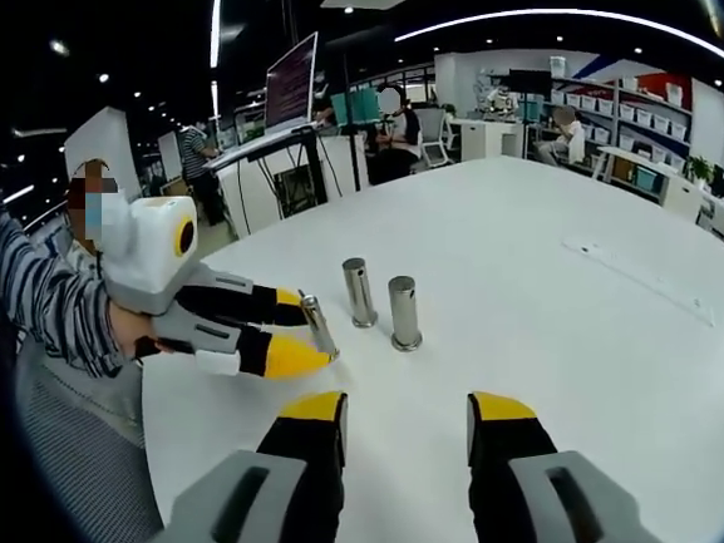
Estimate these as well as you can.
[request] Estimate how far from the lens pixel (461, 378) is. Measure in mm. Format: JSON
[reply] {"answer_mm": 184}
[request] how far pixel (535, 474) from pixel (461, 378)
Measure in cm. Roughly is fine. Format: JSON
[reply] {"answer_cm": 16}
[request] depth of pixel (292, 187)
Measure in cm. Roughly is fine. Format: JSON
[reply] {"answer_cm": 231}
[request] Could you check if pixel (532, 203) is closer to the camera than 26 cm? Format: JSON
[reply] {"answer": false}
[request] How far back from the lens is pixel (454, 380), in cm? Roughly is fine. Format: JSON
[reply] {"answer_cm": 18}
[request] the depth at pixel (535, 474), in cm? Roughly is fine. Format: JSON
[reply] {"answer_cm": 4}
